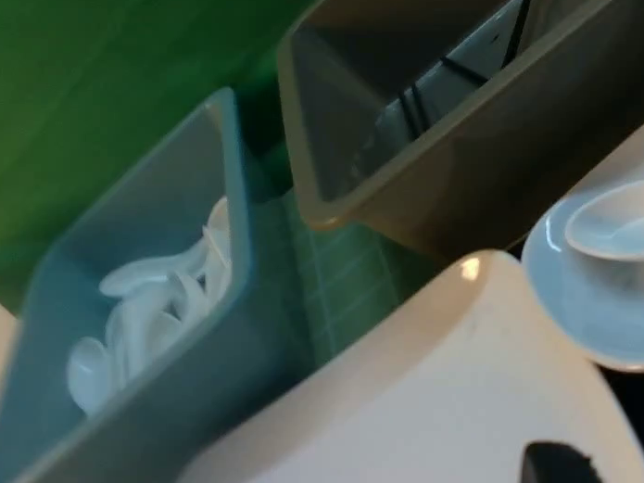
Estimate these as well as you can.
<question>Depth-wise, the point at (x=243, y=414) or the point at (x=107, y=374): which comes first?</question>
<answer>the point at (x=243, y=414)</answer>
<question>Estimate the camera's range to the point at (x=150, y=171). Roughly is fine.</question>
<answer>67 cm</answer>
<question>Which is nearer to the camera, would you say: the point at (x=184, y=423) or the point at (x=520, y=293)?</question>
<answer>the point at (x=520, y=293)</answer>
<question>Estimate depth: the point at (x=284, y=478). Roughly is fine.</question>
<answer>42 cm</answer>
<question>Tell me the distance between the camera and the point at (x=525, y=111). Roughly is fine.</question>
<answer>36 cm</answer>
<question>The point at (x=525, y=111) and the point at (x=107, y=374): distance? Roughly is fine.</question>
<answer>35 cm</answer>
